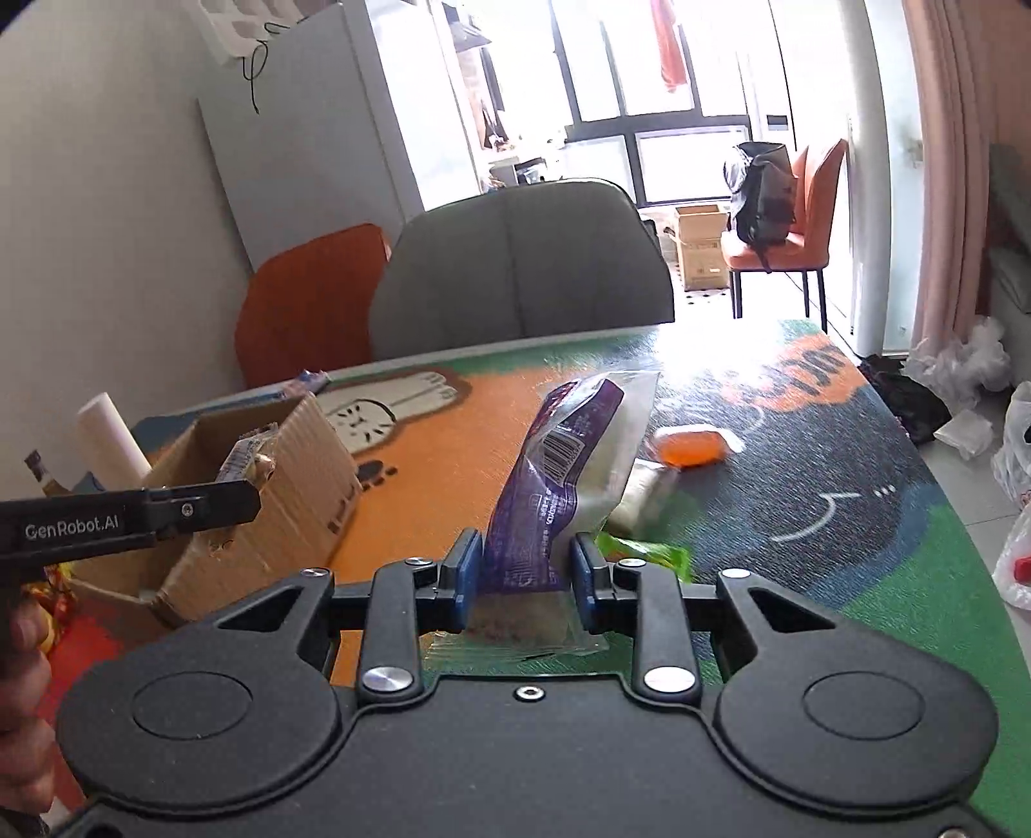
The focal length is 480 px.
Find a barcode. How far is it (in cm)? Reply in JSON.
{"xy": [560, 449], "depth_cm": 14.3}
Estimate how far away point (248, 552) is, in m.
0.240
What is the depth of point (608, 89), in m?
2.513
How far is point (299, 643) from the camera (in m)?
0.063
